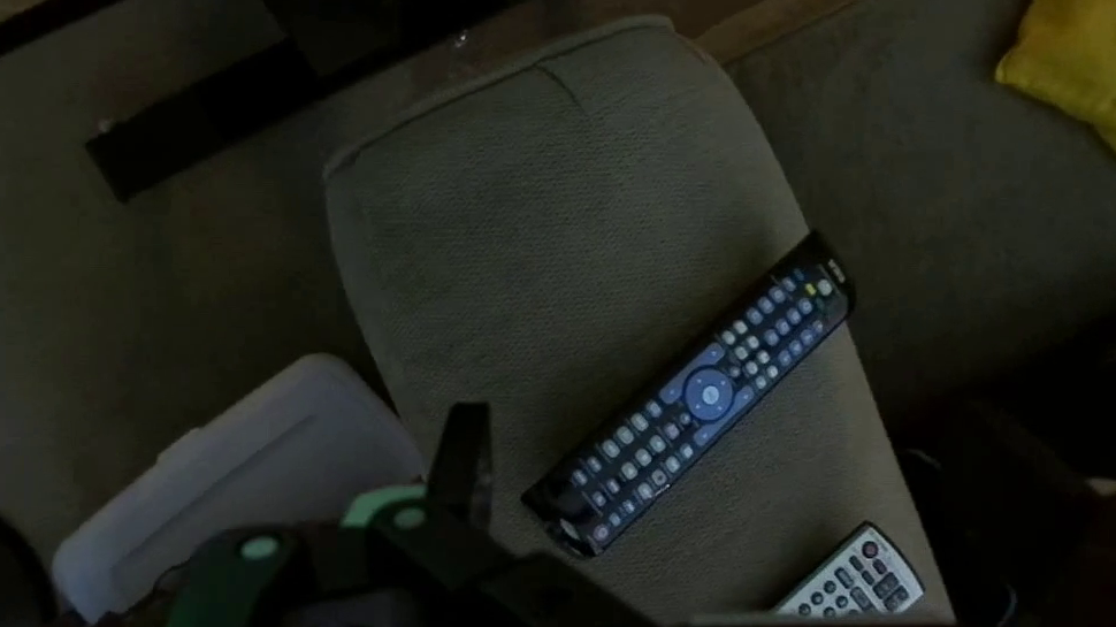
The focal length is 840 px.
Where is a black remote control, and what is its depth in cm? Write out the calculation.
Location: (611, 476)
Endpoints: (550, 534), (841, 268)
Apparent span = √((841 − 550)² + (534 − 268)²) = 394 px
Actual span ≈ 20.7 cm
Depth = focal length × actual span / apparent span = 840 × 20.7 / 394 = 44.1 cm
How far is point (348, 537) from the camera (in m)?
0.118
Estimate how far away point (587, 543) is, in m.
0.403
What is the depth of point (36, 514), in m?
1.064
